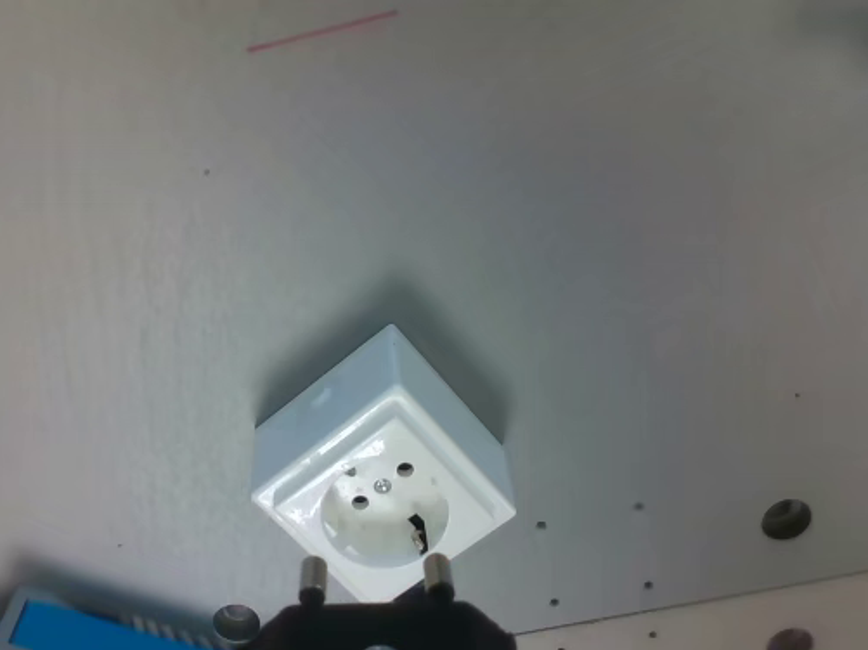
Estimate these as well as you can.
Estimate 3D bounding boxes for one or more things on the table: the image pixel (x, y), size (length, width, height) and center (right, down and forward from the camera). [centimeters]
1. white power socket: [378, 467]; [6.1, 6.0, 5.0]; [-1.7, 4.3, 34.8] cm

